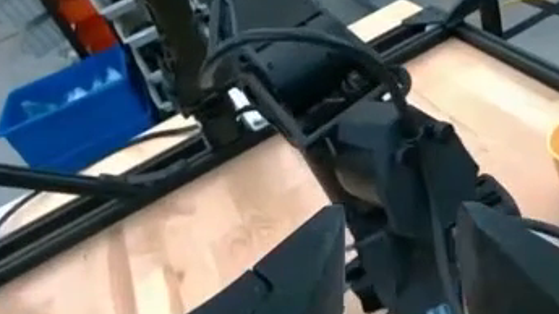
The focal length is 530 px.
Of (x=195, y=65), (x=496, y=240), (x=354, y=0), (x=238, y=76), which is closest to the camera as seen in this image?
(x=496, y=240)

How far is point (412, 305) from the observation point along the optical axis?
33.9 centimetres

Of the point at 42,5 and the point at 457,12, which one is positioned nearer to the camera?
the point at 457,12

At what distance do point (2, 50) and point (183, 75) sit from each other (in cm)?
442.0

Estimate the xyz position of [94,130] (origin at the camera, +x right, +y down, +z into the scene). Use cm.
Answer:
(-76.5, -11.6, 231.6)

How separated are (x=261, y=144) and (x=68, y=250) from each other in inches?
11.00

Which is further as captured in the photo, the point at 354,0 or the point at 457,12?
the point at 354,0

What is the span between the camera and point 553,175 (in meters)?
0.502

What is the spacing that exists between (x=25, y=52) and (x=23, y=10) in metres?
1.813

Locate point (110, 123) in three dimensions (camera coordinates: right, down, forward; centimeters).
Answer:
(-70.5, -14.4, 233.2)

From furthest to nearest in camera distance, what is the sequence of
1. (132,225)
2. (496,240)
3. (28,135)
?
(28,135), (132,225), (496,240)

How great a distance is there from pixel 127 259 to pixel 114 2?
69.29 inches

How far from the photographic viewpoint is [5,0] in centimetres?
253.3

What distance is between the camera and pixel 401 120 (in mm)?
303

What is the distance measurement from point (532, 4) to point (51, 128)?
216.7cm

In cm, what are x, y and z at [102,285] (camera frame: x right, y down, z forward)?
(-20.0, 14.7, 64.1)

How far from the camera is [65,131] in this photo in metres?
2.270

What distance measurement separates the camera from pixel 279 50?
13.12 inches

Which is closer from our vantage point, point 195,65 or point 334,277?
point 334,277

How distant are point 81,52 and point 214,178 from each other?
223.4 centimetres

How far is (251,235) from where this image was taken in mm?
609

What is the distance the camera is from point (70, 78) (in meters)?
2.530

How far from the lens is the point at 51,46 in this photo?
2.722 m
